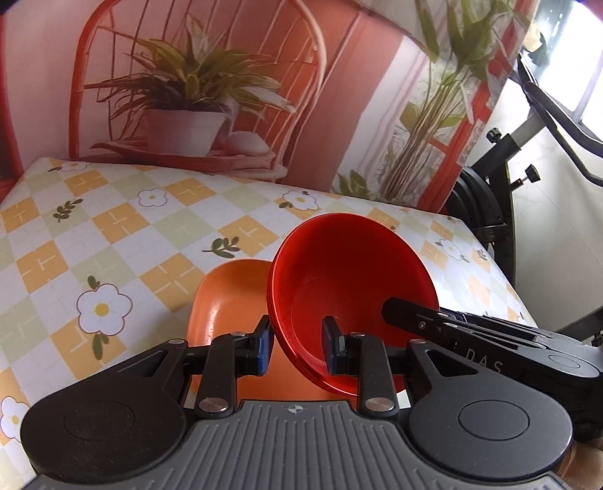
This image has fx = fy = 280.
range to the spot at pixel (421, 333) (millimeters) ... 147
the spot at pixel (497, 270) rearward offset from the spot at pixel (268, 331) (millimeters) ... 372
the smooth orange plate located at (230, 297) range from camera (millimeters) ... 240
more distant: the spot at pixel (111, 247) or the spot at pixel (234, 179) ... spot at pixel (234, 179)
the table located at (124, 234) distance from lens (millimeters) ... 264
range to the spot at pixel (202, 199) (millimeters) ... 344
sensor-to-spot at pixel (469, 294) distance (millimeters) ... 392
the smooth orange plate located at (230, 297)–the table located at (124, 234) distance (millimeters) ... 141
